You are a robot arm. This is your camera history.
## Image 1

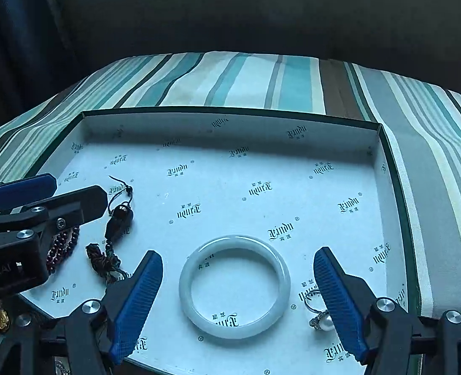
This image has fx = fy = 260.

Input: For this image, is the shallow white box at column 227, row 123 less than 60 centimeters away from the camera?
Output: Yes.
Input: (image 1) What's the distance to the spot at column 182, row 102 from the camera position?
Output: About 32.2 centimeters.
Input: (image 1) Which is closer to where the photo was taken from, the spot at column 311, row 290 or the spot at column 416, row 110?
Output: The spot at column 311, row 290.
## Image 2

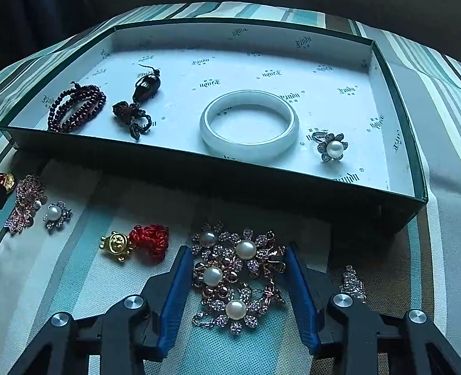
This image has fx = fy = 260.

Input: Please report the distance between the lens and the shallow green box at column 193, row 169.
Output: About 12.9 centimeters.
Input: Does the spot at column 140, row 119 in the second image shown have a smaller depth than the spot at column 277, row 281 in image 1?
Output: No.
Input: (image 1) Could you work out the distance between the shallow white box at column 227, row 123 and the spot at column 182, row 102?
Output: About 11.3 centimeters.
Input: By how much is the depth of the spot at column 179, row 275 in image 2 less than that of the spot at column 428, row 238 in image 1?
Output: 6.1 centimeters.
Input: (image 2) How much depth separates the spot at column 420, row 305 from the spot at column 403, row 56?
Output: About 21.7 centimeters.
